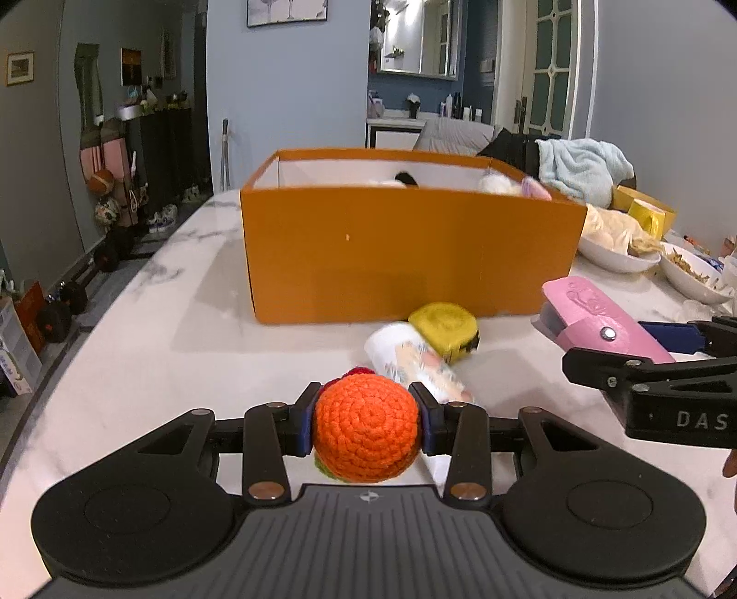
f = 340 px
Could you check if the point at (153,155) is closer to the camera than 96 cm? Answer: no
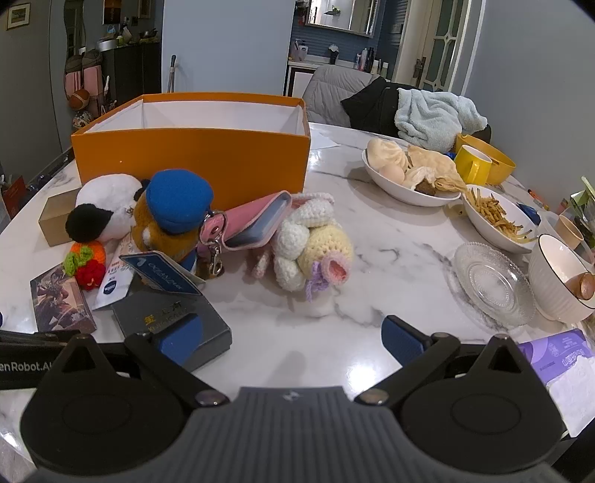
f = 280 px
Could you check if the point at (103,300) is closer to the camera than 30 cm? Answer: yes
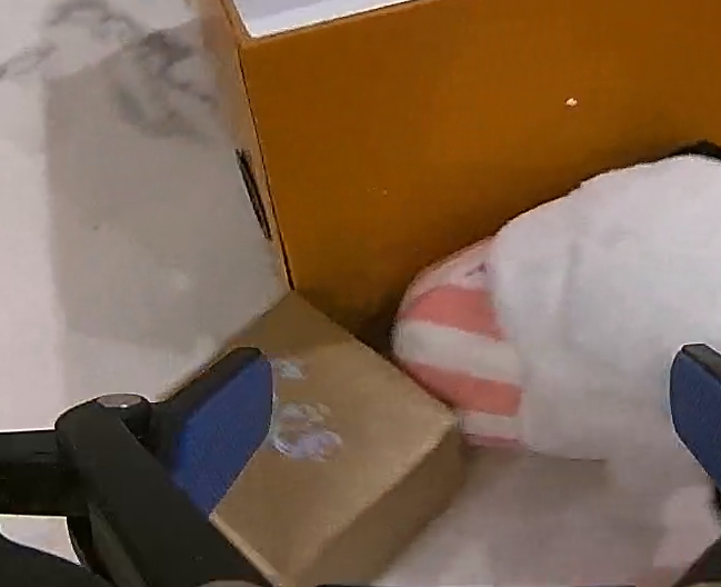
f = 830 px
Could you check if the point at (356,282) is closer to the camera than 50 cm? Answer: yes
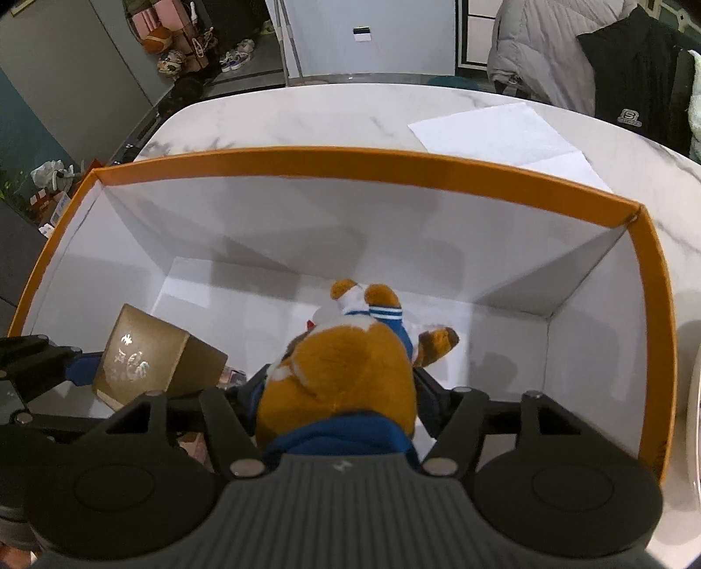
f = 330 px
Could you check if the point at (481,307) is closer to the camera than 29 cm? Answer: yes
